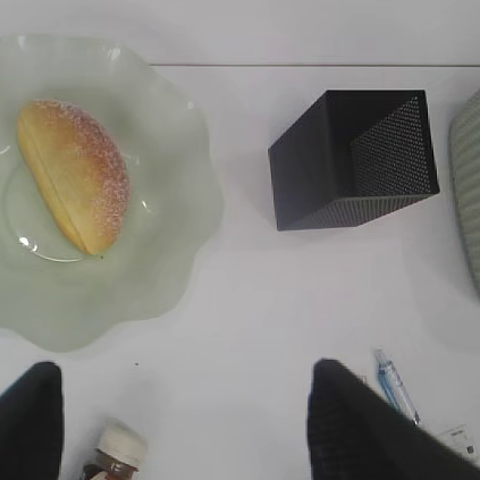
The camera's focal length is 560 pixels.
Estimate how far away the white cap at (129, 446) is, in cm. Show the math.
Real size ~ 3.1 cm
Opposite edges: (102, 433), (144, 454)
Size in pixels = sqrt((144 - 102)**2 + (454 - 433)**2) = 47 px
Depth = focal length * real size / size in pixels = 560 * 3.1 / 47 = 36.9 cm
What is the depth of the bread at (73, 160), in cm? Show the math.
Real size ~ 10.9 cm
Opposite edges: (43, 100), (113, 240)
Size in pixels = sqrt((113 - 43)**2 + (240 - 100)**2) = 157 px
Depth = focal length * real size / size in pixels = 560 * 10.9 / 157 = 38.9 cm
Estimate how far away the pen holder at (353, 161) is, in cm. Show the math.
Real size ~ 12.5 cm
Opposite edges: (270, 165), (431, 149)
Size in pixels = sqrt((431 - 270)**2 + (165 - 149)**2) = 162 px
Depth = focal length * real size / size in pixels = 560 * 12.5 / 162 = 43.2 cm
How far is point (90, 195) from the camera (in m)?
0.370
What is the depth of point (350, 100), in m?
0.371
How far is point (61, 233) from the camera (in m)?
0.421
